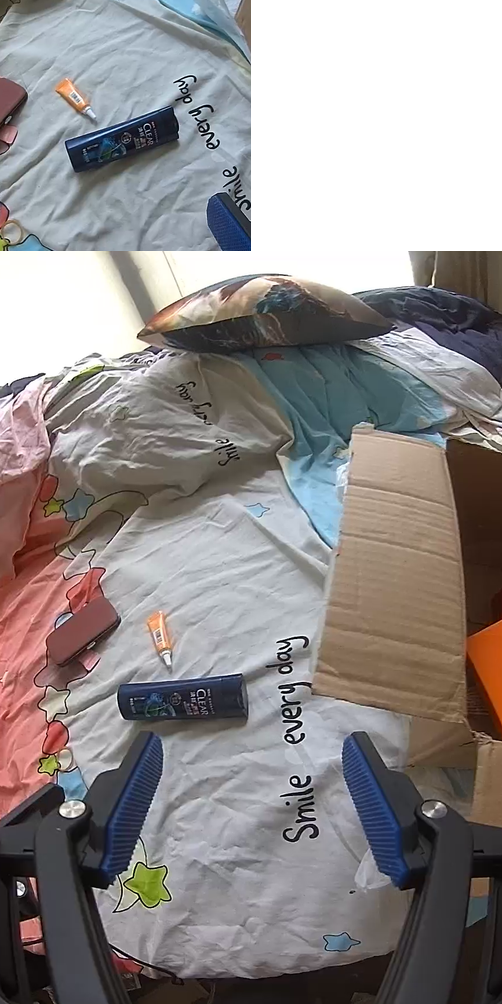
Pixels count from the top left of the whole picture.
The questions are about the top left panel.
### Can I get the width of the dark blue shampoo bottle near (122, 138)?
about 4.0 centimetres

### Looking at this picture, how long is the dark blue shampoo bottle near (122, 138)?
about 13.4 centimetres

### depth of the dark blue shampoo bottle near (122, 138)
about 29.4 centimetres

